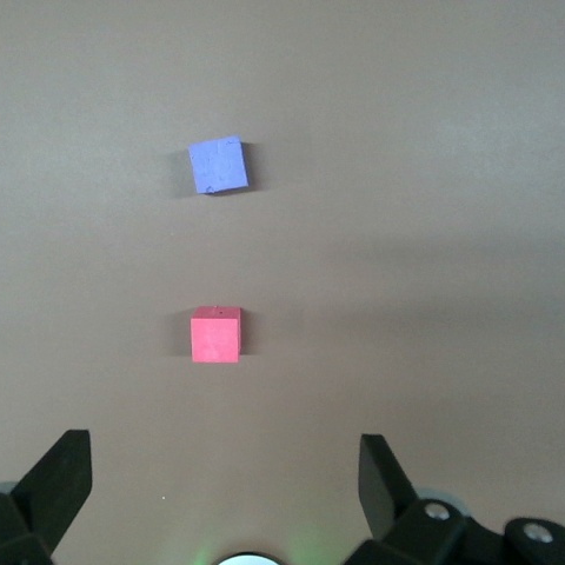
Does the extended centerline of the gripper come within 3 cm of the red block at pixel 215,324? No
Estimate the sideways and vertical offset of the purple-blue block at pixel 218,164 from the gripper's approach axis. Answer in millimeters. Left by 33 mm, then up by 175 mm
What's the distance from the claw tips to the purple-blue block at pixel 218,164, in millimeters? 433 mm
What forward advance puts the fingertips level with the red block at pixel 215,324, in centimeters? 42 cm
